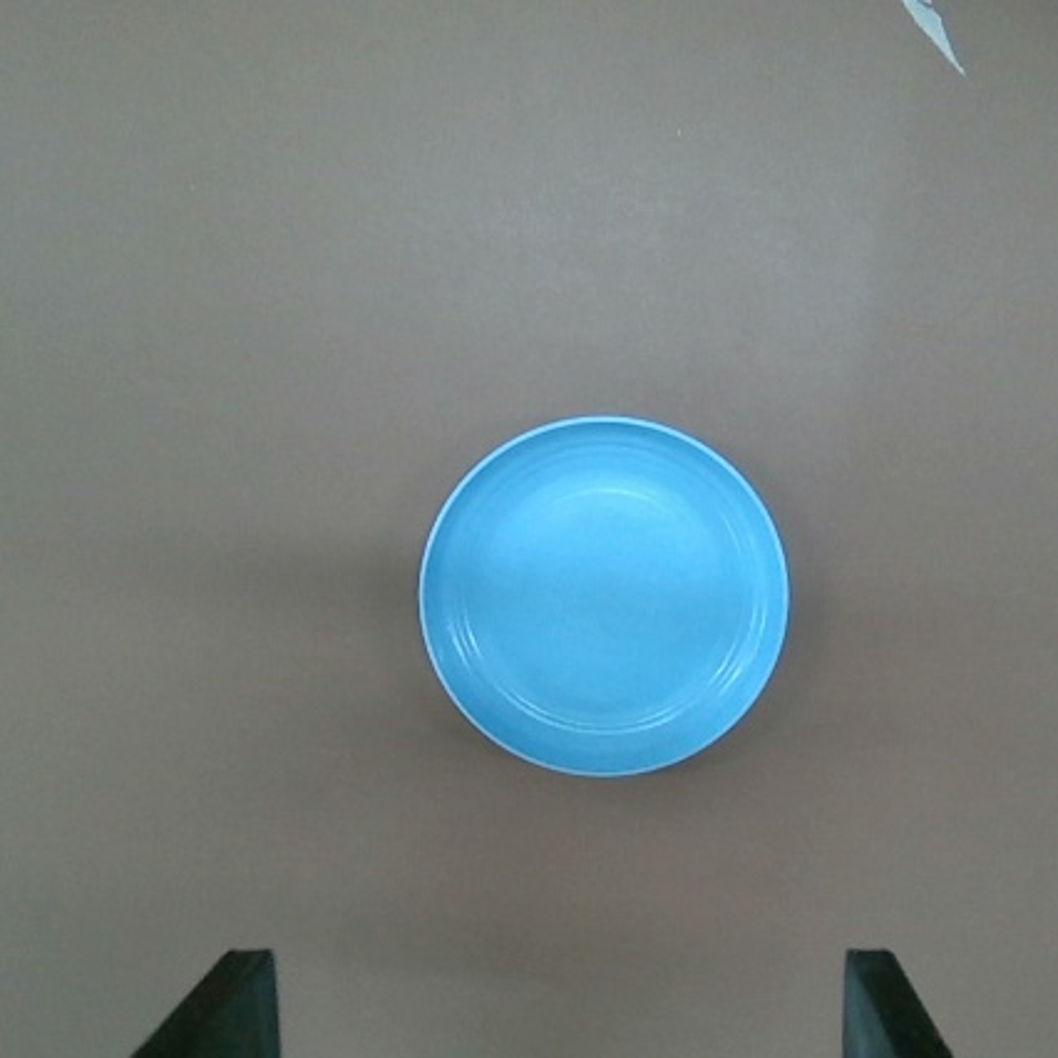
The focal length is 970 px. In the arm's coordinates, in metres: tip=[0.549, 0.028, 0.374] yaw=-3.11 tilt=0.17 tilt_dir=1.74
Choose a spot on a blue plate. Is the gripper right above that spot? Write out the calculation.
Blue plate: pixel (602, 589)
Spot straight below the gripper: (587, 549)
Gap right in the picture ≈ 0.007 m
Gap up in the picture ≈ -0.022 m
Picture right, in the arm's axes = (cos(yaw), sin(yaw)) = (cos(-3.11), sin(-3.11)) = (-1.000, -0.032)
Picture up, in the arm's axes = (-sin(yaw), cos(yaw)) = (0.032, -1.000)
Move = gap right × picture right + gap up × picture up = 0.007 × (-1.000, -0.032) + (-0.022) × (0.032, -1.000) = (-0.008, 0.022) m
Target = tip + move = (0.549, 0.028) + (-0.008, 0.022) = (0.541, 0.050) m
Length of the move = √((-0.008)² + 0.022²) = 0.023 m
Lined up (within 0.02 m)? 0.023 ≥ 0.02, so no
